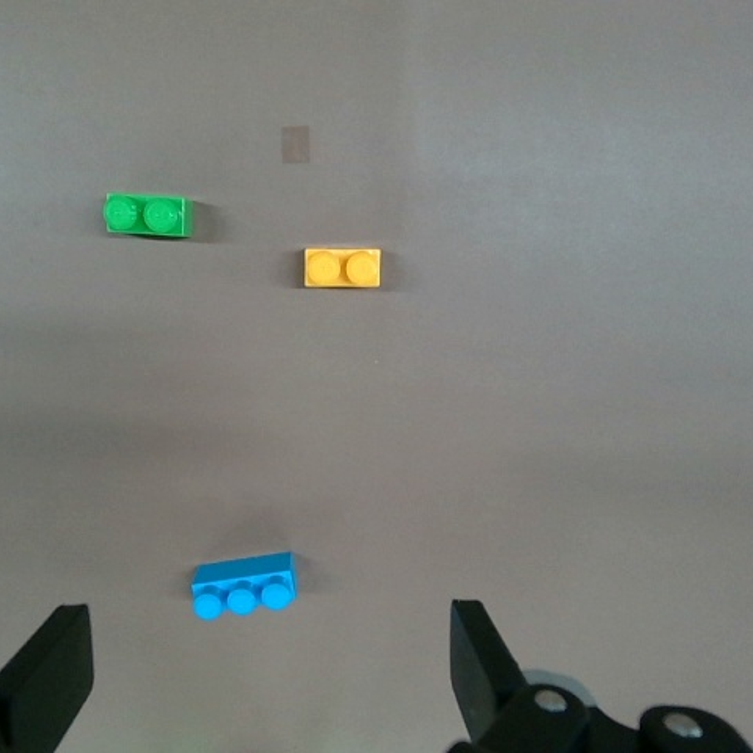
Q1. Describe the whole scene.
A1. Three toy building bricks, one green, one yellow and one blue, lie spread out on a plain grey surface. The black fingers of a gripper reach in from the bottom corners, and neither is holding anything.

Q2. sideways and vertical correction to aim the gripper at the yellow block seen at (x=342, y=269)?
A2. 0.035 m right and 0.127 m up

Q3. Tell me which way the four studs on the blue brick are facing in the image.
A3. It shows three studs, facing the bottom of the image.

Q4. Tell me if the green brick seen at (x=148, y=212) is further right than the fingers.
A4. no

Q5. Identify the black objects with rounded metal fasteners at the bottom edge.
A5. They are parts of the robot's gripper.

